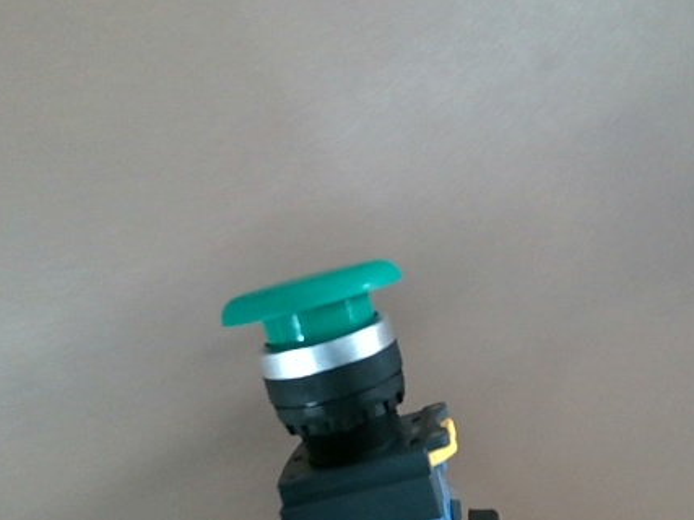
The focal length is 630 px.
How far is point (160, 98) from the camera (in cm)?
27.4
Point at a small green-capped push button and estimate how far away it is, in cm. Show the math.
Location: (306, 311)
Edges: (306, 276), (323, 341)
Size in pixels = sqrt((323 - 306)^2 + (341 - 276)^2) = 67 px
True size ≈ 1.3 cm
Distance from the camera = focal length * true size / size in pixels = 630 * 1.3 / 67 = 12.2 cm
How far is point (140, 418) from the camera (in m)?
0.307
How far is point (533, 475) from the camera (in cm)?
32.1
